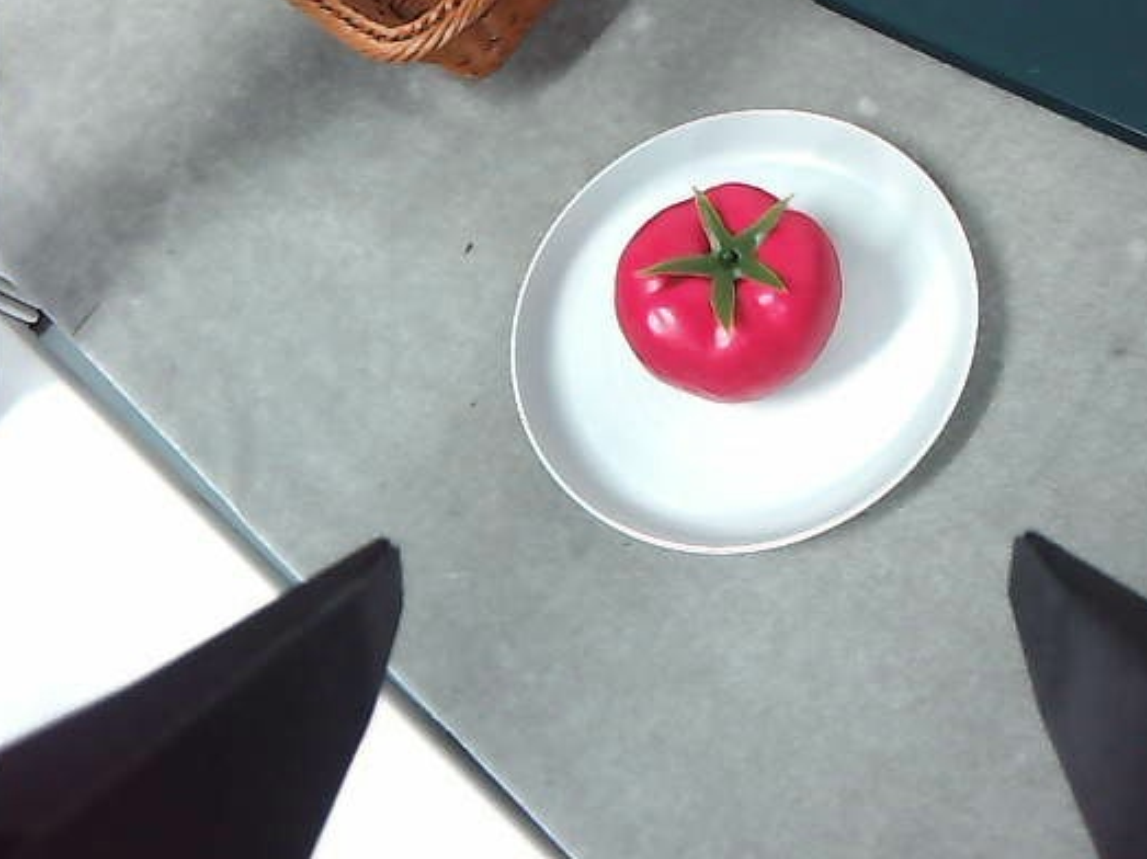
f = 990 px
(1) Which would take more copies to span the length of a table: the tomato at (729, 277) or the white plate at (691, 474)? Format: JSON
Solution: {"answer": "the tomato"}
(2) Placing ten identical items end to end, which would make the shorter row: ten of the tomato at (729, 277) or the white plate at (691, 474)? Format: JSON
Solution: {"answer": "the tomato"}
